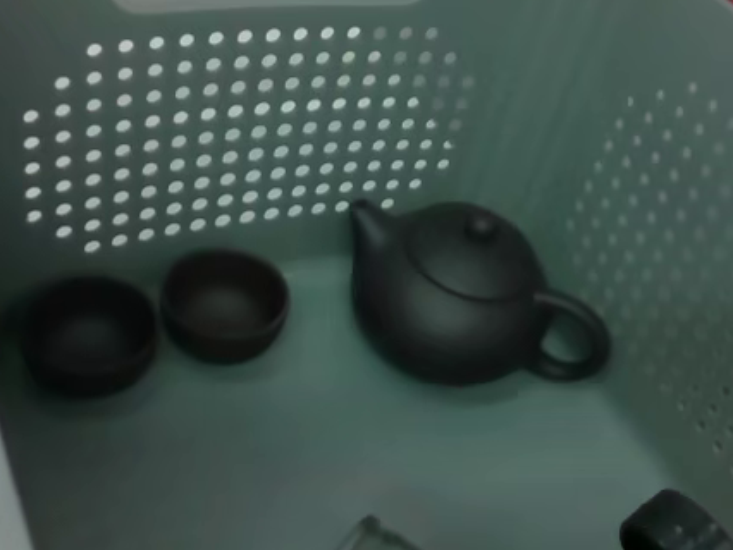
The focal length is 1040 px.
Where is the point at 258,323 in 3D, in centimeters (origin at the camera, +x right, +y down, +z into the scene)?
(-4.1, 1.9, 39.8)

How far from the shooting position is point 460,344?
0.391 m

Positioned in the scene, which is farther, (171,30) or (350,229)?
(350,229)

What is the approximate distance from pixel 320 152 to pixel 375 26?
2.20 inches

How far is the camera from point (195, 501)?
0.356m

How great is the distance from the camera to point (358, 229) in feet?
1.359

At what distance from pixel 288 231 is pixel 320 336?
4.5 centimetres

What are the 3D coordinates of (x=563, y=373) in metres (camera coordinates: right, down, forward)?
(0.080, 0.040, 0.420)

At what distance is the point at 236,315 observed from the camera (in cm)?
39.8

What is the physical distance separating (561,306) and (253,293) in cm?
12.0

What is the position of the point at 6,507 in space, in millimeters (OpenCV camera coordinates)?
(-58, 38, 174)

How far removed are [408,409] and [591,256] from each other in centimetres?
9.5

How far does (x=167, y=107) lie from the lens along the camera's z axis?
0.359m

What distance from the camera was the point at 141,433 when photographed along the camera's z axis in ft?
1.214

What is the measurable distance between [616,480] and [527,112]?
147mm

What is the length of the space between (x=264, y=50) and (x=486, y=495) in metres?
0.178

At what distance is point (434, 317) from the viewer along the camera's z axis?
1.274 feet

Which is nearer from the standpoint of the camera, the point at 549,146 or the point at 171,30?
the point at 171,30

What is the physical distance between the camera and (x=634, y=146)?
0.379 metres

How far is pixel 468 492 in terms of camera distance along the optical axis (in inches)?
14.97
